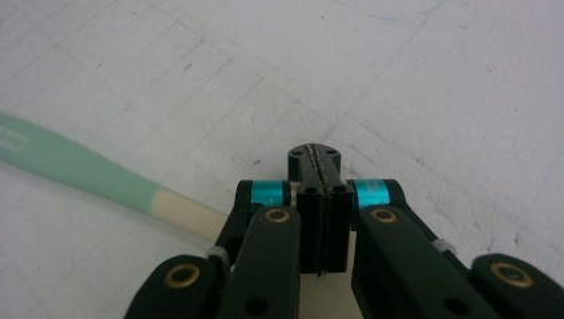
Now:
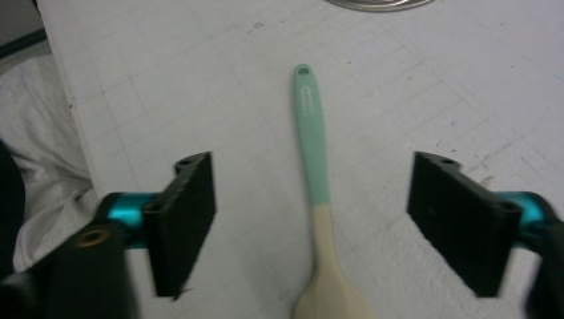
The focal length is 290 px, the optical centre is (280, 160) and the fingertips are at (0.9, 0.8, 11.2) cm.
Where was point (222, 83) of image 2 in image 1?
out of view
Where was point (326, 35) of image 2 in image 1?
[66, 30]
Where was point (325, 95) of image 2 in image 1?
[62, 125]
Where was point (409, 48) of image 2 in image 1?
[184, 23]
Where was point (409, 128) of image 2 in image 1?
[191, 143]
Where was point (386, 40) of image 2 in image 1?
[152, 19]
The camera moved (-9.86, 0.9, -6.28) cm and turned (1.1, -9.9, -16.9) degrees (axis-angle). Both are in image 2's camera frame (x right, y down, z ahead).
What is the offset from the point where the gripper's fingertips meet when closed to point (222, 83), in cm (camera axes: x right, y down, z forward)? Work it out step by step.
Match in image 1: out of view, so can't triangulate
Depth ~ 22.1 cm
Right of the camera = (x - centre x) * depth / focal length = (222 - 280) * 22.1 / 290 = -4.4 cm
Down from the camera = (y - centre y) * depth / focal length = (83 - 160) * 22.1 / 290 = -5.9 cm
From the fingertips = (right, down, depth) - fingertips = (-4.4, -5.9, 22.1) - (0.9, 0.8, 11.2) = (-5.3, -6.7, 10.9) cm
If I closed now, would that point be between the fingertips? no
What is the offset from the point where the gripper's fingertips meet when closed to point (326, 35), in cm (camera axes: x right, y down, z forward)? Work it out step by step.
Match in image 1: (66, 30)
Lens distortion: small
Corrected for the turn = (66, 30) rotated by (-1.1, 9.9, 16.9) degrees = (176, 4)
Shift in x = 176 - 326 = -150 px
Pixels from centre = 176 - 280 = -104 px
Depth = (focal length * move right - pixels from centre * move ahead) / shift = (290 * (-9.86) - (-104) * (-6.28)) / (-150) = (-2859.4 - 653.12) / (-150) = -3512.52 / (-150) = 23.4 cm
Right of the camera = (x - centre x) * depth / focal length = (326 - 280) * 23.4 / 290 = 3.7 cm
Down from the camera = (y - centre y) * depth / focal length = (35 - 160) * 23.4 / 290 = -10.1 cm
From the fingertips = (right, down, depth) - fingertips = (3.7, -10.1, 23.4) - (0.9, 0.8, 11.2) = (2.8, -10.9, 12.2) cm
If I closed now, would that point be between the fingertips? no
